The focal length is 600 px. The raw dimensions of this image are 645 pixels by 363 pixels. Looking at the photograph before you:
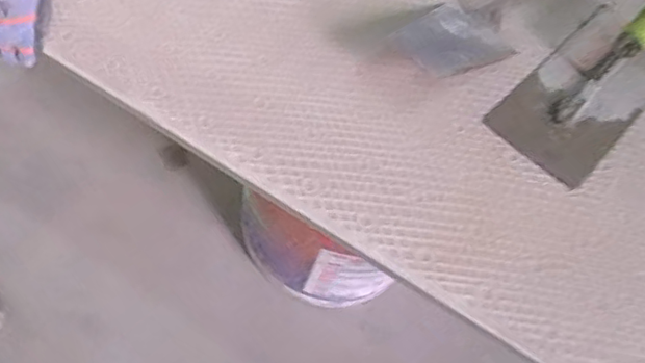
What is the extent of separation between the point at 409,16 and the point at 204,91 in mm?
240

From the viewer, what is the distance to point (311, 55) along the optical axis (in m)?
0.604

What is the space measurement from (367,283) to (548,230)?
288mm

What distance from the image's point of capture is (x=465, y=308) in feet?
1.597

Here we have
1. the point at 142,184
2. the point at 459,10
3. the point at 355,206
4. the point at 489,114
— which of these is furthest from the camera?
the point at 142,184

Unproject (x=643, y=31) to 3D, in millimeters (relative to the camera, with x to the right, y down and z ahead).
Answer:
(294, -139, 567)

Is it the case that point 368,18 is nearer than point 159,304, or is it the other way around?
point 368,18

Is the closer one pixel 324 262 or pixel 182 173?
pixel 324 262

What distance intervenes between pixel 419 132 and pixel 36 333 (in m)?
0.568

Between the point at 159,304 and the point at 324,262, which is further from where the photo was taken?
the point at 159,304

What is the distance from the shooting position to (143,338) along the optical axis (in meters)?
0.802

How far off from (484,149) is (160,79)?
312mm

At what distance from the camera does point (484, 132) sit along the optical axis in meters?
0.581

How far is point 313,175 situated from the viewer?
1.733 ft

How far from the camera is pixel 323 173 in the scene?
530 millimetres

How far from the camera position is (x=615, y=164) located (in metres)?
0.576

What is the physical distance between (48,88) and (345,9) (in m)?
0.584

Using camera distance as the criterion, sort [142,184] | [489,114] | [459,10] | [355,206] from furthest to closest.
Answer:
[142,184] > [459,10] > [489,114] > [355,206]

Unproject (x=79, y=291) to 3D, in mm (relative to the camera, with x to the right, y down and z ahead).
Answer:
(-338, 154, 817)

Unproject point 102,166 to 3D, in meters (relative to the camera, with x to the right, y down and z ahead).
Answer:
(-0.349, -0.023, 0.921)

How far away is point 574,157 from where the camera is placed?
0.571 m

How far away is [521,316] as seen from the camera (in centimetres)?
49.2

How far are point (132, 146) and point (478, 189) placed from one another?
593 mm
